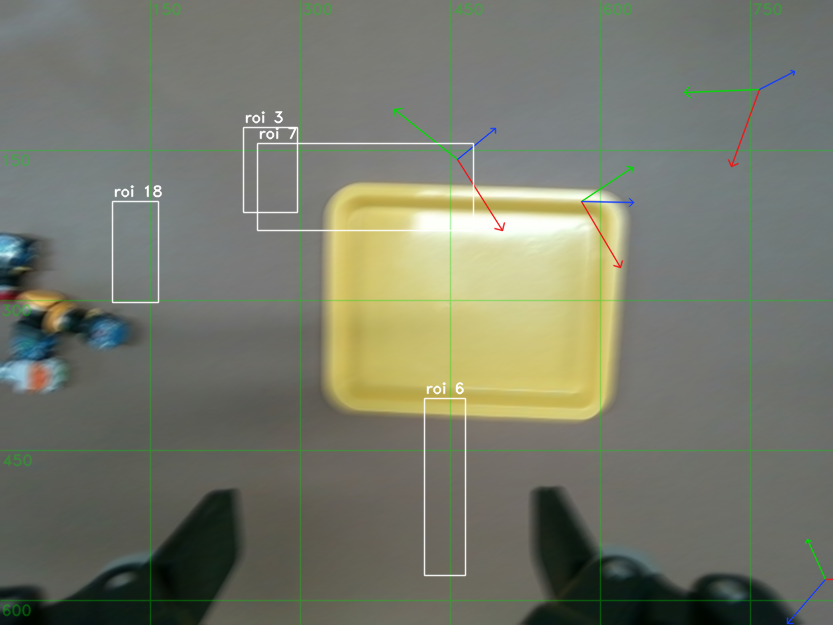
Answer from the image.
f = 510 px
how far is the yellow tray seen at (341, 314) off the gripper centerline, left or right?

Left: 7.6 cm

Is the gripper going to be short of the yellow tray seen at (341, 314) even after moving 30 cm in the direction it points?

Yes

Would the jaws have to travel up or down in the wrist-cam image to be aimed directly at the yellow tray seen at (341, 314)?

Up

